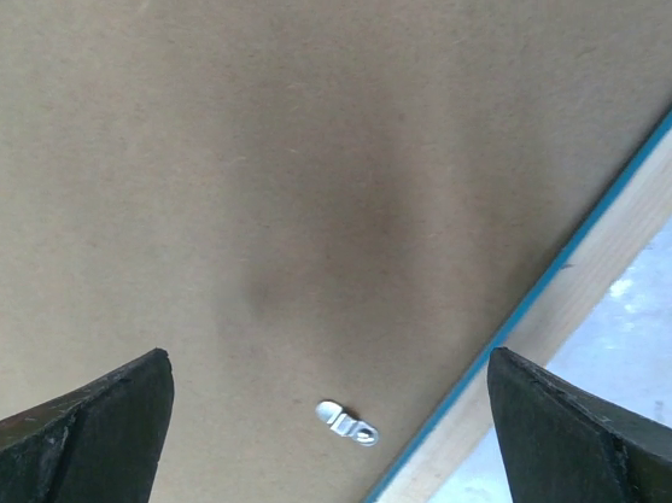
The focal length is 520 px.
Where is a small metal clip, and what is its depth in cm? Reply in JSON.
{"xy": [349, 427], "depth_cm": 19.1}
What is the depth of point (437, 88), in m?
0.153
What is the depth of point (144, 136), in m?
0.175
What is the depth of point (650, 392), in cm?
16.7
